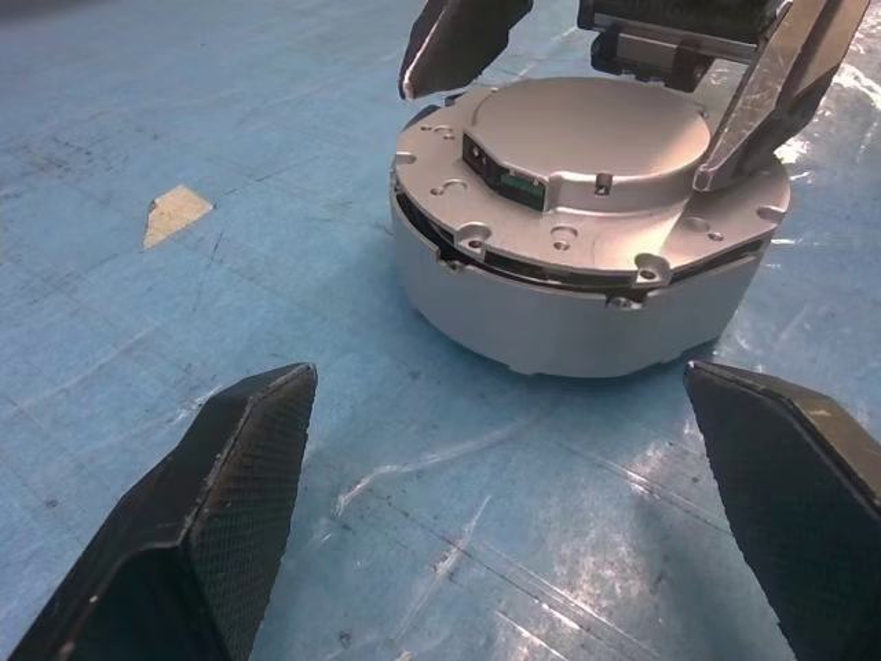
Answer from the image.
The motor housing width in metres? 0.081 m
